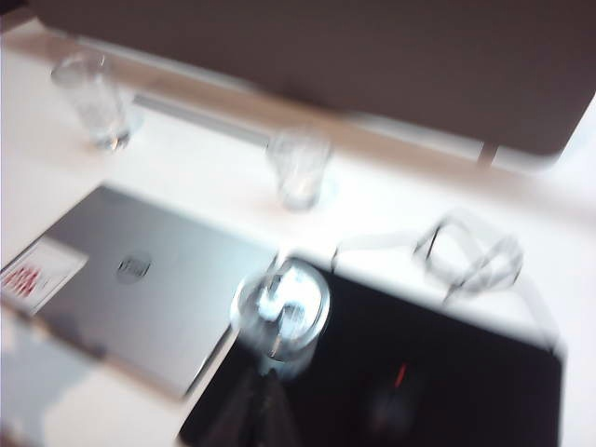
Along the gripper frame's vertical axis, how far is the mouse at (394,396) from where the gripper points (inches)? Down by 12.1in.
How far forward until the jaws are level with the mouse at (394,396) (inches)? Roughly 8.8in.
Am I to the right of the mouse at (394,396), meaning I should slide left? No.
